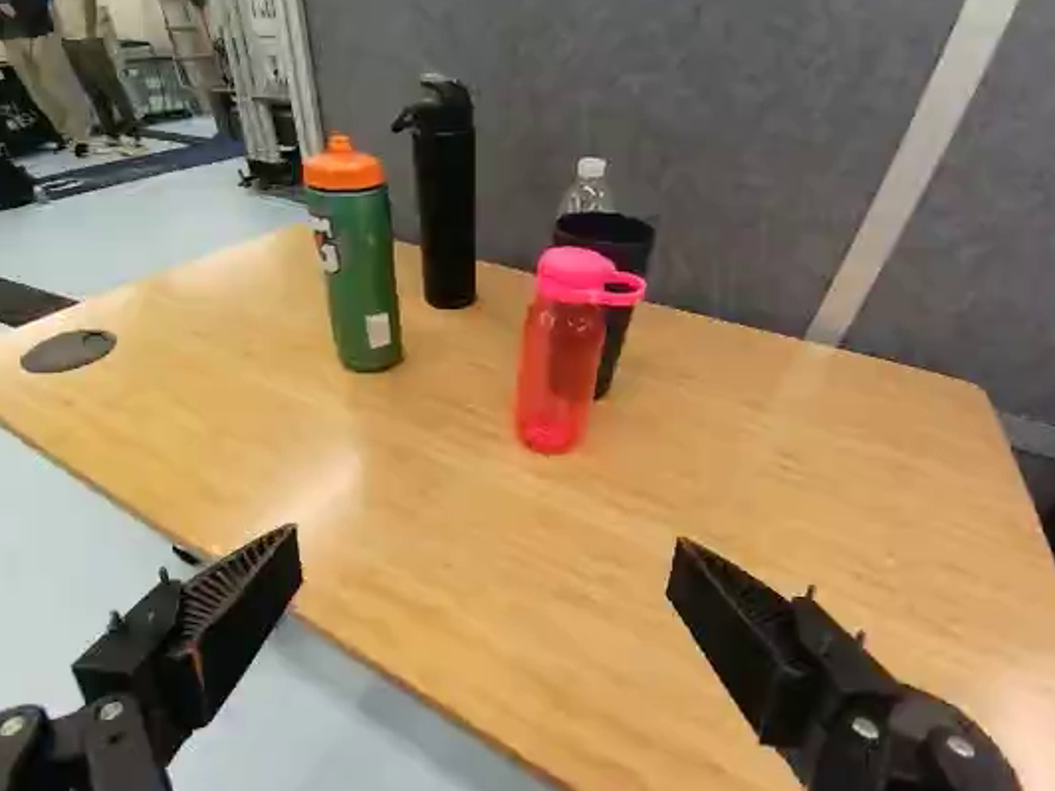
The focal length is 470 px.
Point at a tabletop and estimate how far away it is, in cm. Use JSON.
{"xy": [147, 357], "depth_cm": 52.8}
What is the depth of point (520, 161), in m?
0.684
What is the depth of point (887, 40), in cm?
45.3
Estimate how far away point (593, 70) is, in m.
0.581
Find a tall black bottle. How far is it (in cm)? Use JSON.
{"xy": [445, 201], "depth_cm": 55.8}
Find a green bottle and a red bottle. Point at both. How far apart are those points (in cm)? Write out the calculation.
Green bottle: at (355, 270), depth ≈ 44.7 cm
Red bottle: at (560, 361), depth ≈ 37.5 cm
Gap across the image ≈ 20.6 cm
Depth gap = 44.7 − 37.5 = 7.2 cm
Total distance = √(gap across the image² + depth gap²) = √(20.6² + 7.2²) = 21.8 cm
